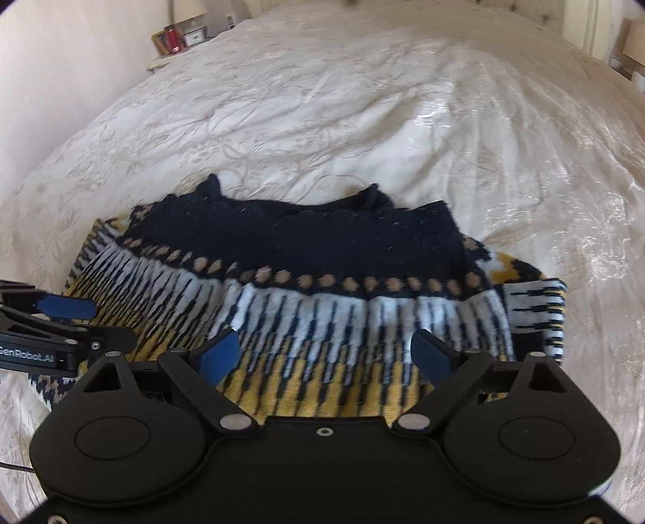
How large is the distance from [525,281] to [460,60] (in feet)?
1.97

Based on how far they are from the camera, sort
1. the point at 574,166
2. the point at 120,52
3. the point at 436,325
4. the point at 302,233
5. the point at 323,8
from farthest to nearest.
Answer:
the point at 120,52 > the point at 323,8 > the point at 574,166 > the point at 302,233 > the point at 436,325

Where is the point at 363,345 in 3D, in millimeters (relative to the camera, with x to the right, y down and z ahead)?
(25, 50, 175)

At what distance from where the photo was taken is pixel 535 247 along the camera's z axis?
0.674ft

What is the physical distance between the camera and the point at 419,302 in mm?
184

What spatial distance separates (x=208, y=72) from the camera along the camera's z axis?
580mm

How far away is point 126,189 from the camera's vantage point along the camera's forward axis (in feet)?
1.08

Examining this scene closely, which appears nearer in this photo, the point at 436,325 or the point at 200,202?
the point at 436,325

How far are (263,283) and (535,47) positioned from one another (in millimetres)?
1110

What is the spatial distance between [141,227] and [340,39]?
70.0 centimetres

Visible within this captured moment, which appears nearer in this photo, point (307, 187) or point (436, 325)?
point (436, 325)

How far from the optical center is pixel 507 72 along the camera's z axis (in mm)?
483

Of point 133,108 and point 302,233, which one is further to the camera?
point 133,108

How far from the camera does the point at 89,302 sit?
0.20m

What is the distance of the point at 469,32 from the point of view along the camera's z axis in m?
0.65

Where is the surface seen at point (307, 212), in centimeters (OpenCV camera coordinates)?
(-1.3, -4.3, 25.7)

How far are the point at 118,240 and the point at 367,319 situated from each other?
9.96 inches

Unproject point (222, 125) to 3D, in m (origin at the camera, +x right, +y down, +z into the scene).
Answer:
(-0.144, -0.196, 0.384)

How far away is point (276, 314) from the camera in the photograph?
19.0 centimetres

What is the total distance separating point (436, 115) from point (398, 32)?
22.37 inches

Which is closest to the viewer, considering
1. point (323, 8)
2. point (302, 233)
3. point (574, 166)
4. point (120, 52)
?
point (302, 233)

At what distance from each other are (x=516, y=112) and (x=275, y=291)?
46.1 cm

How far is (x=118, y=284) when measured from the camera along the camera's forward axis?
0.23 meters
